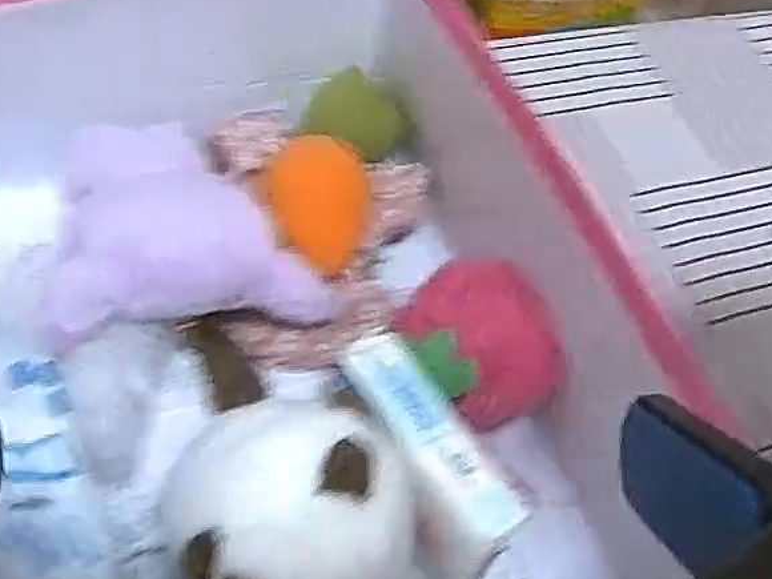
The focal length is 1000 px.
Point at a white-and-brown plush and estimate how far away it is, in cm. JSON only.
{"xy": [290, 538], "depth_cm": 24.2}
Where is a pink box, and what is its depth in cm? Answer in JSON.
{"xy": [610, 258], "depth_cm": 26.3}
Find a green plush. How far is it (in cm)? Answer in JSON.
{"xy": [357, 112], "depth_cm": 40.7}
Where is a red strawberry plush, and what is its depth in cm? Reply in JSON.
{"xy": [490, 338], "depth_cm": 31.3}
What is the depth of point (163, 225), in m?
0.330
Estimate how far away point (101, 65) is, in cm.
39.1
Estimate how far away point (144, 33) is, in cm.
38.6
